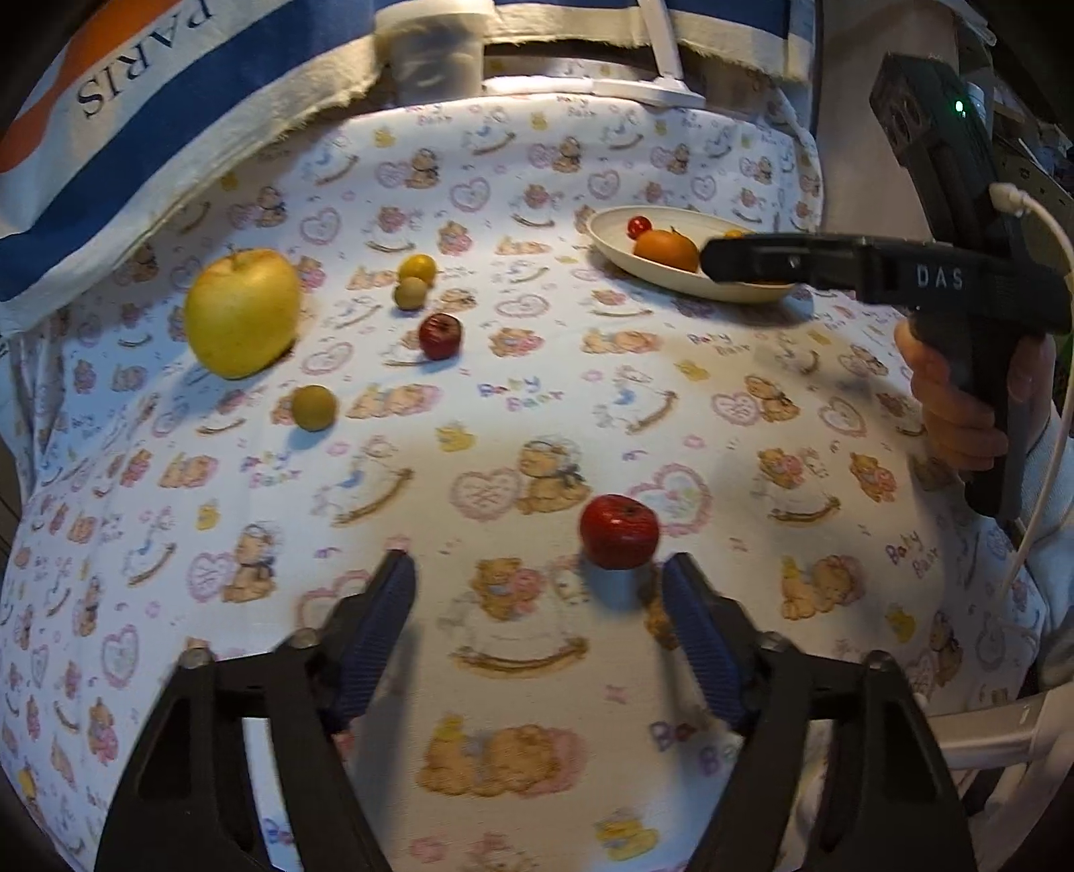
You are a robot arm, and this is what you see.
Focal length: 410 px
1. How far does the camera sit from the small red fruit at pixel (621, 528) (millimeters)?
Close to 122 mm.
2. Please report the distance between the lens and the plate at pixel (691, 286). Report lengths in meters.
Close to 0.25 m.
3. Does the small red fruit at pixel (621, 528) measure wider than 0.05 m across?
no
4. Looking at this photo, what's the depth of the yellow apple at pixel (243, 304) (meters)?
The camera is 0.19 m from the yellow apple at pixel (243, 304).
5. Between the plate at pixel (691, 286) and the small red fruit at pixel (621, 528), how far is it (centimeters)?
Best guess: 20 cm.
